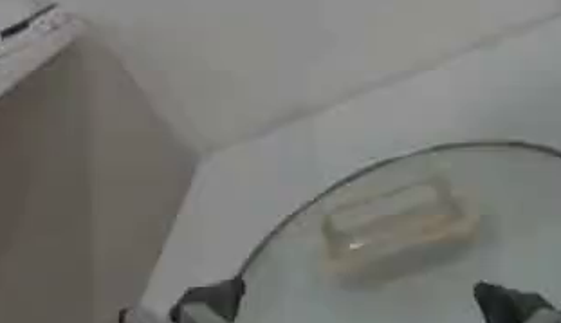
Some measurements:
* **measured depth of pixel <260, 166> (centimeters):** 66
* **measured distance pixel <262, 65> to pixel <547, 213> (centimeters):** 40
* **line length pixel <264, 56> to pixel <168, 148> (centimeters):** 18
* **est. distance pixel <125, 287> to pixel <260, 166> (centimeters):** 34
